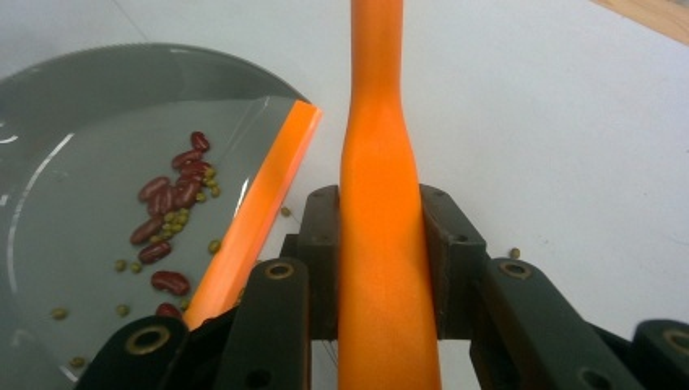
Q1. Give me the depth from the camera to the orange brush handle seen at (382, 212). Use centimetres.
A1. 9.1 cm

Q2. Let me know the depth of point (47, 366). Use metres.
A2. 0.141 m

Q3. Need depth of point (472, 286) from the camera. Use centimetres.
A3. 7.6 cm

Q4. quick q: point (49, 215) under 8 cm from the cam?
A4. No

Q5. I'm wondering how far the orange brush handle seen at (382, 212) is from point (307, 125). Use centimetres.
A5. 12.1 cm

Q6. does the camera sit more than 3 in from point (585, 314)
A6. Yes

